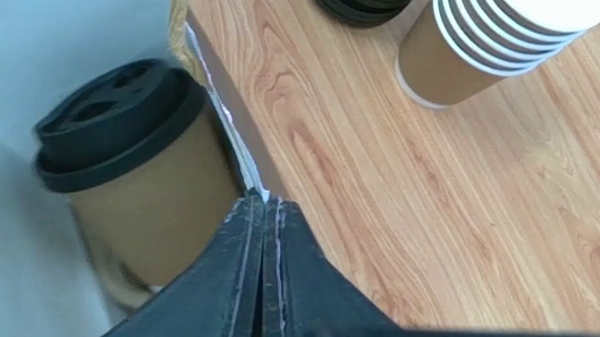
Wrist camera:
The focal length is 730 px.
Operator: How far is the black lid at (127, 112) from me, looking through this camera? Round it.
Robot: roughly 31 centimetres
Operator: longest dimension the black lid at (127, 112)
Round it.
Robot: roughly 8 centimetres
